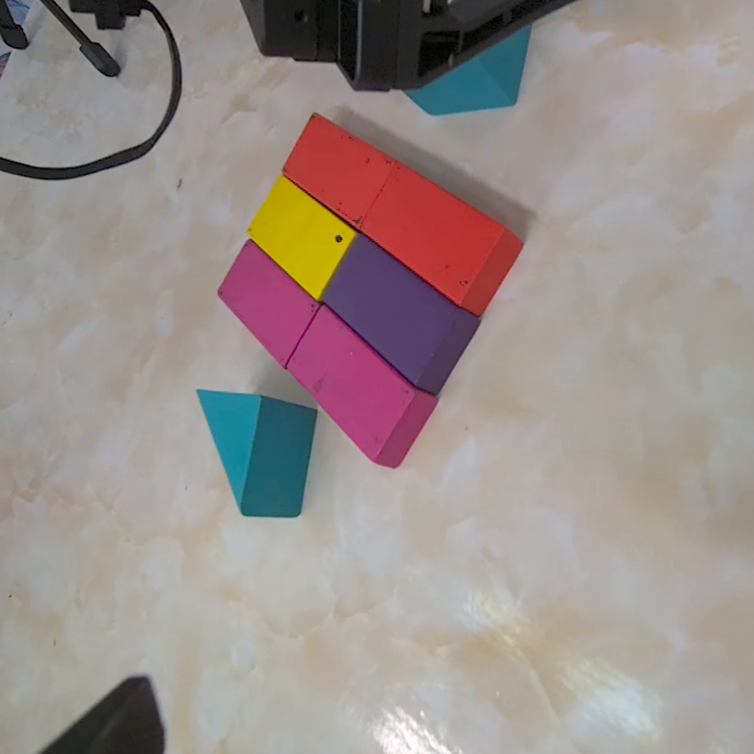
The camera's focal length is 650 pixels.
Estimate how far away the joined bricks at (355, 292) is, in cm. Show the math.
True span ≈ 8.7 cm
Edges: (304, 385), (420, 176)
Span in the image = √((420 − 304)² + (385 − 176)²) = 239 px
Distance from the camera = focal length × true span ÷ span in the image = 650 × 8.7 ÷ 239 = 23.7 cm
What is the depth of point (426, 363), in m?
0.222
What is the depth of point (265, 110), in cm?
32.6
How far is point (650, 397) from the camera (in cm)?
19.4
